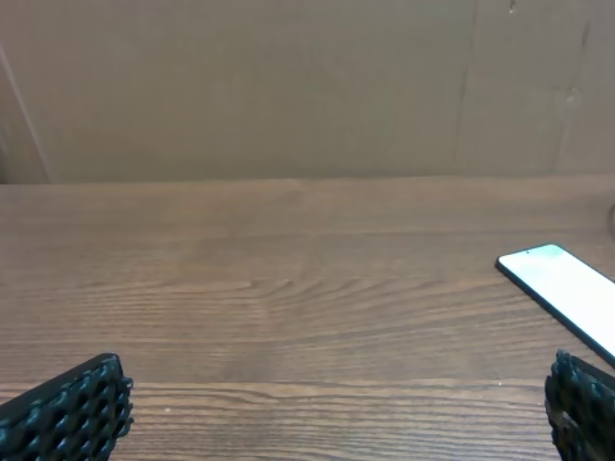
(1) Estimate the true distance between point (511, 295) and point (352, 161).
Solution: About 0.325 meters.
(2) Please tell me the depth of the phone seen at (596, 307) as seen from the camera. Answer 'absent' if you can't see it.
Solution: About 0.335 meters.
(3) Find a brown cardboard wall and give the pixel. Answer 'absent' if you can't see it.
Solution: (303, 90)
